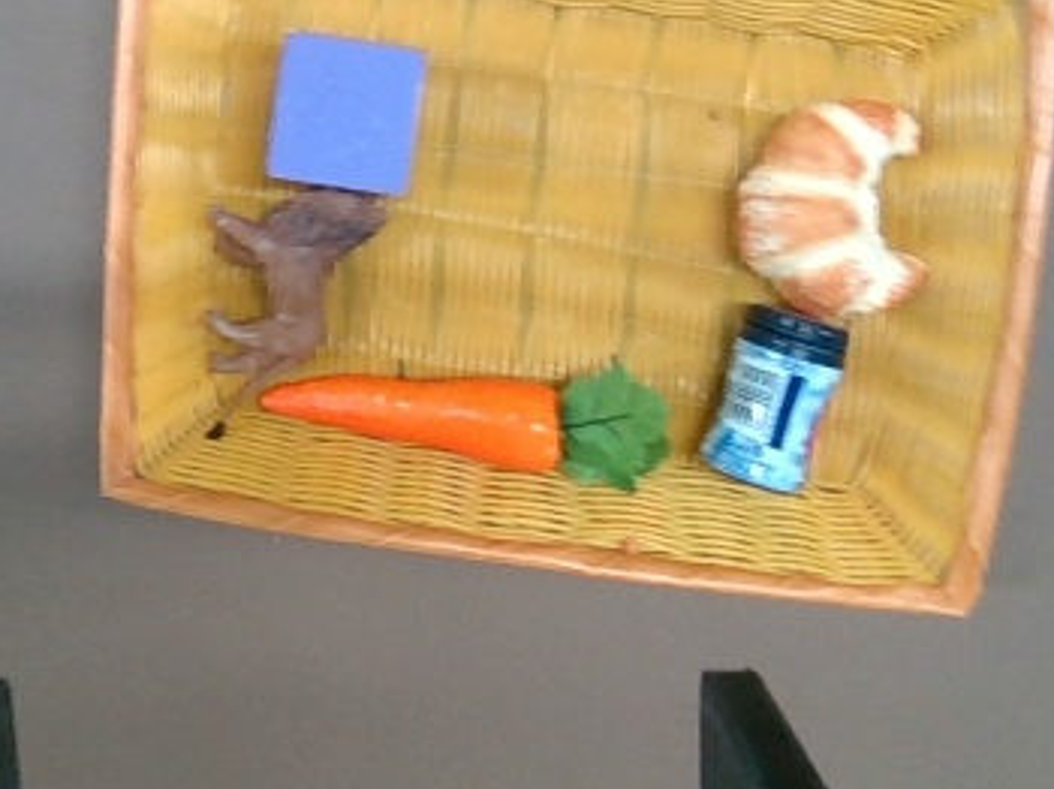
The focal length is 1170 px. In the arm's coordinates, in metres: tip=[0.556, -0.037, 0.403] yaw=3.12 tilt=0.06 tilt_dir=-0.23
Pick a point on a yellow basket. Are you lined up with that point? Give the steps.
Yellow basket: at (618, 49)
Spot straight below the gripper: (462, 304)
Offset right in the picture ≈ 0.075 m
Offset up in the picture ≈ 0.120 m
Picture right, in the arm's axes = (cos(yaw), sin(yaw)) = (cos(3.12), sin(3.12)) = (-1.000, 0.022)
Picture up, in the arm's axes = (-sin(yaw), cos(yaw)) = (-0.022, -1.000)
Move = offset right × picture right + offset up × picture up = 0.075 × (-1.000, 0.022) + 0.120 × (-0.022, -1.000) = (-0.078, -0.118) m
New position = tip + move = (0.556, -0.037) + (-0.078, -0.118) = (0.478, -0.155) m
Distance to move = √((-0.078)² + (-0.118)²) = 0.141 m
Lined up (within 0.02 m)? 0.141 ≥ 0.02, so no
